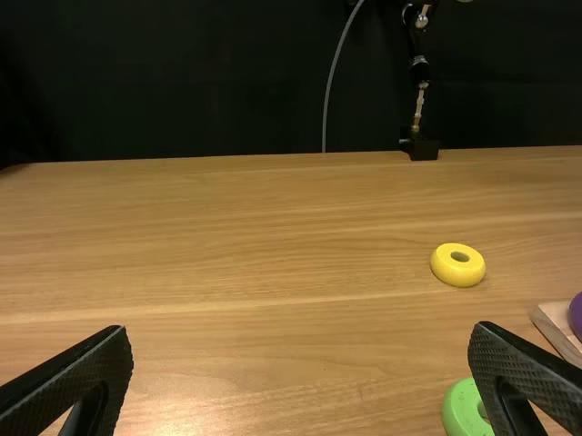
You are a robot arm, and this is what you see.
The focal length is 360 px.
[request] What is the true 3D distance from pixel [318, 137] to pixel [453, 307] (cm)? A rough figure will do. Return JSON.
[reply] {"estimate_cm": 47}
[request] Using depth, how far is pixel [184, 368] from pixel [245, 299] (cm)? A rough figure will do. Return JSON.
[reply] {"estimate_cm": 8}
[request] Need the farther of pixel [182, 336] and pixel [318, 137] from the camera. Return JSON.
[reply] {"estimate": "pixel [318, 137]"}
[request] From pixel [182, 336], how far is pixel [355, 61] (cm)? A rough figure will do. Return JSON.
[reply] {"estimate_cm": 55}
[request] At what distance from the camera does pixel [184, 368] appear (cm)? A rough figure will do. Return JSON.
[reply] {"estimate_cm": 25}
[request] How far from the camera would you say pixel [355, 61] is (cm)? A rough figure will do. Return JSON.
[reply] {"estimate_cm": 64}
